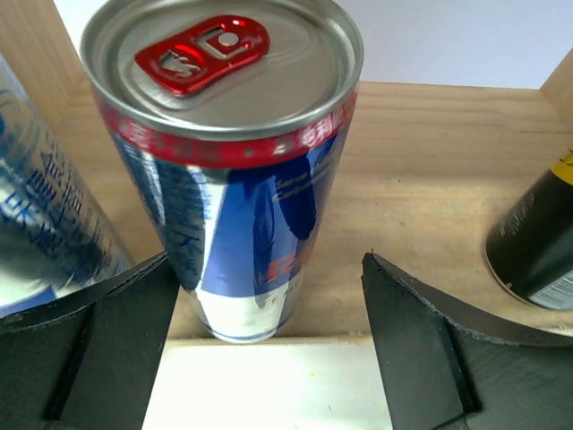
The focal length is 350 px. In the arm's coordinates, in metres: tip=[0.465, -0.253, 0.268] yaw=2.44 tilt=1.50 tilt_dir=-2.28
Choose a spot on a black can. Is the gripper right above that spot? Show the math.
Black can: at (530, 242)
Where the gripper would land: (271, 258)
Gap right in the picture ≈ 0.120 m
Gap up in the picture ≈ 0.014 m
Picture right, in the arm's axes = (cos(yaw), sin(yaw)) = (cos(2.44), sin(2.44)) = (-0.764, 0.645)
Picture up, in the arm's axes = (-sin(yaw), cos(yaw)) = (-0.645, -0.764)
Move = gap right · picture right + gap up · picture up = 0.120 · (-0.764, 0.645) + 0.014 · (-0.645, -0.764) = (-0.101, 0.067) m
Target = tip + move = (0.465, -0.253) + (-0.101, 0.067) = (0.364, -0.186) m
Distance to move = √((-0.101)² + 0.067²) = 0.121 m
Lined up (within 0.02 m)? 0.121 ≥ 0.02, so no
